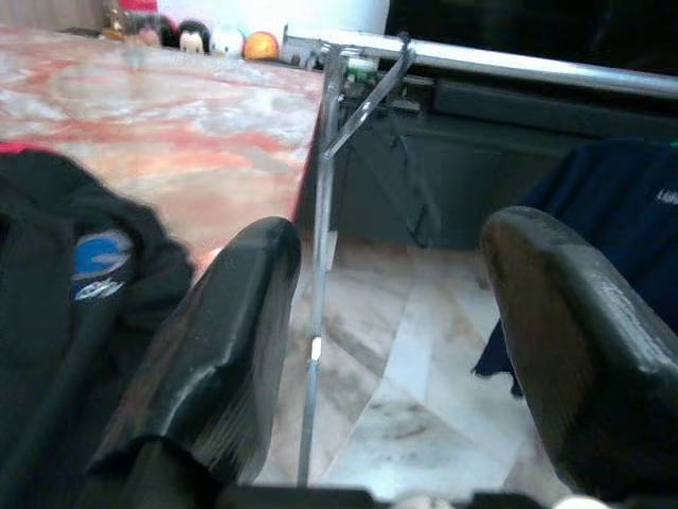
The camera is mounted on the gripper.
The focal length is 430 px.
Not the pixel distance, the real one: how far is the spot at x=334, y=441 from the spot at x=229, y=80?
[A] 1.643 m [B] 0.774 m
B
Not the pixel distance, the real one: how far is the spot at x=351, y=355 from the spot at x=495, y=264?
[A] 1.131 m [B] 2.410 m
A
Not the pixel distance, the real one: how far is the spot at x=30, y=119 from the spot at x=203, y=176?
[A] 0.225 m [B] 0.609 m [C] 0.370 m [D] 1.003 m
A
